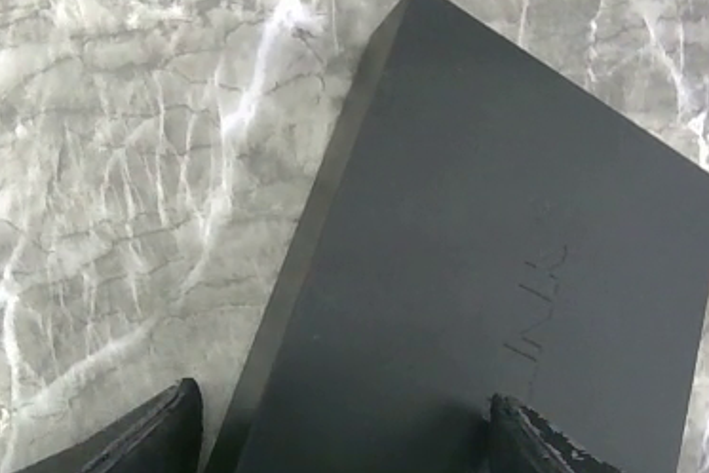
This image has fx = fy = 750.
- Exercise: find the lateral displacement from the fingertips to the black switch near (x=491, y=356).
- right by 1.2 inches
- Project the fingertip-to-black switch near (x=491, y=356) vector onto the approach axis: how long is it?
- 0.5 inches
